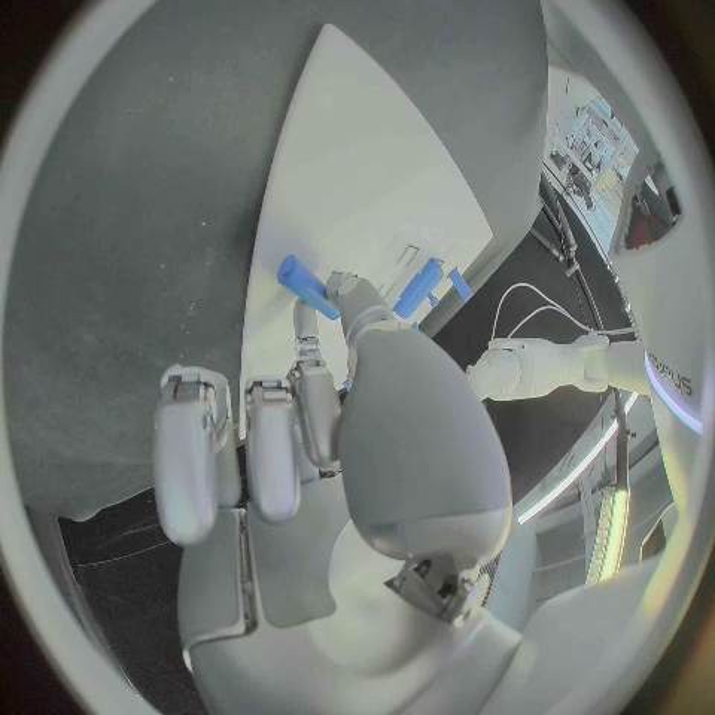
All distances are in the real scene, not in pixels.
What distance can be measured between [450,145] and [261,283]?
149 mm

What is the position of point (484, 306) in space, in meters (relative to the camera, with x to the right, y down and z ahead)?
(0.485, -0.146, 0.627)

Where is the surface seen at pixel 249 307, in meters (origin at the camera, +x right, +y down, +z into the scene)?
(-0.066, -0.026, 0.121)

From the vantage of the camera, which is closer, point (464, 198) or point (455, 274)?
point (464, 198)

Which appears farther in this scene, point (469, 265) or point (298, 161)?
point (469, 265)

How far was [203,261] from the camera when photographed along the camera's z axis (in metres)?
0.081

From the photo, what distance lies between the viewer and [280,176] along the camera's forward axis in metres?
0.072

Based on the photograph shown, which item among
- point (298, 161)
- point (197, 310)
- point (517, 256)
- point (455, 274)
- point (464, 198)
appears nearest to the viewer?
point (298, 161)

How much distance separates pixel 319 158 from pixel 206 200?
52 mm

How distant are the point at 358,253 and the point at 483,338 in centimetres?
69.4

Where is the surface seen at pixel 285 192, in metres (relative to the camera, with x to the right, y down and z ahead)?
(-0.031, -0.061, 0.079)

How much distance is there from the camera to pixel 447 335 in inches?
28.83

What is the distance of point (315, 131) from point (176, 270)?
8.2 cm

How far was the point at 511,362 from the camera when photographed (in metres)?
0.345

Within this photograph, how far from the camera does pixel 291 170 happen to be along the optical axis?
0.238ft

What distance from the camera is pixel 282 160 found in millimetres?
67

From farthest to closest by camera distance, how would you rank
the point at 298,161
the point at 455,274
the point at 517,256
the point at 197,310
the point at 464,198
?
the point at 517,256
the point at 455,274
the point at 464,198
the point at 197,310
the point at 298,161

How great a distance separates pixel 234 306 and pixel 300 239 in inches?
2.18

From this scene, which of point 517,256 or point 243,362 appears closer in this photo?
point 243,362

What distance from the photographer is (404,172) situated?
10.4cm

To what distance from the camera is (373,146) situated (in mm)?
81

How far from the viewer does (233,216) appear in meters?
0.076

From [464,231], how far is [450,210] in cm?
6.8
